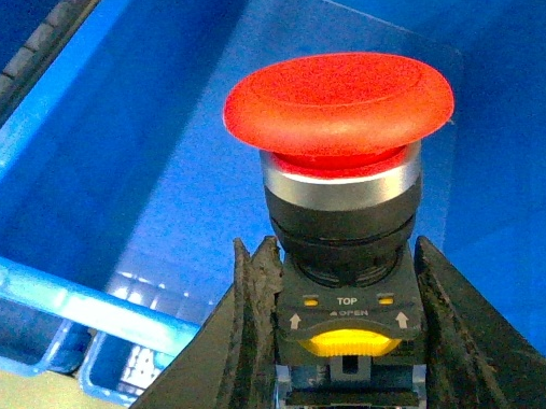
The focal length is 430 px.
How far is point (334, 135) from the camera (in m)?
0.065
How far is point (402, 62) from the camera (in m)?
0.083
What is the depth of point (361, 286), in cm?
8.1
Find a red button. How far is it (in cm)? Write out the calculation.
Pixel: (339, 102)
Opposite edges: (224, 124), (453, 105)
Span in pixels = sqrt((453 - 224)^2 + (124 - 105)^2) = 230 px
True span ≈ 4.0 cm
Depth = focal length * true span / span in pixels = 430 * 4.0 / 230 = 7.5 cm
